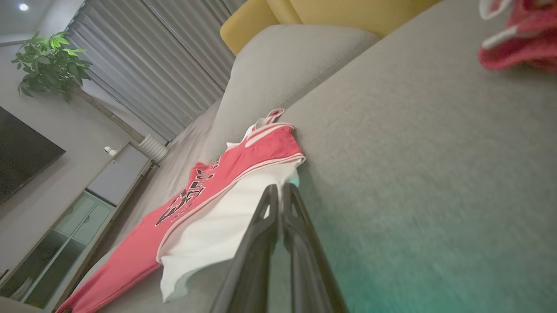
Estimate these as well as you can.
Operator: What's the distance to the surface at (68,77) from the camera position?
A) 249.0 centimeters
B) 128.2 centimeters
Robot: A
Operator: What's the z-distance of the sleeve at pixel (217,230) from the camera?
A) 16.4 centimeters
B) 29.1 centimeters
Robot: A
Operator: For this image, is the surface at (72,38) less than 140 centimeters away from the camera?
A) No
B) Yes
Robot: A
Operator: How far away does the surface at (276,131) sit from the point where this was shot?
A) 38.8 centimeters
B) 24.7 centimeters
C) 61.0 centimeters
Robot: B
